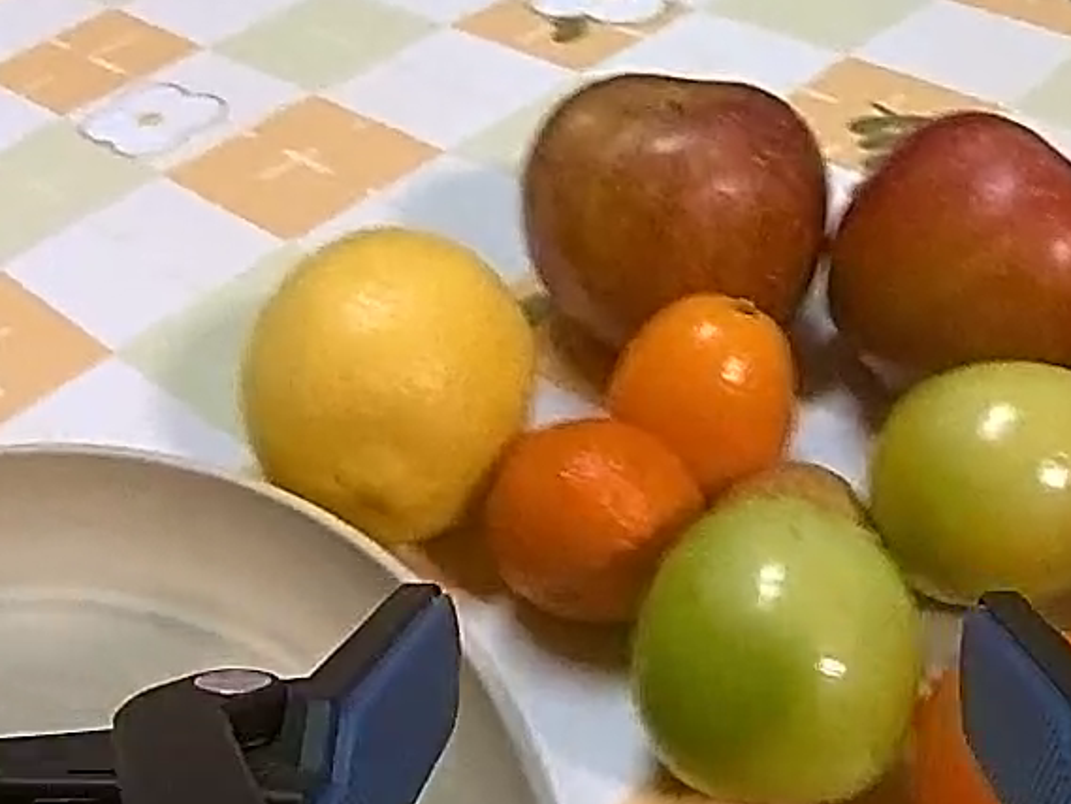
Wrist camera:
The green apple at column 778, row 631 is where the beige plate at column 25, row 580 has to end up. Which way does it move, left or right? Right
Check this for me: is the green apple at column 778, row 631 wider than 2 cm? Yes
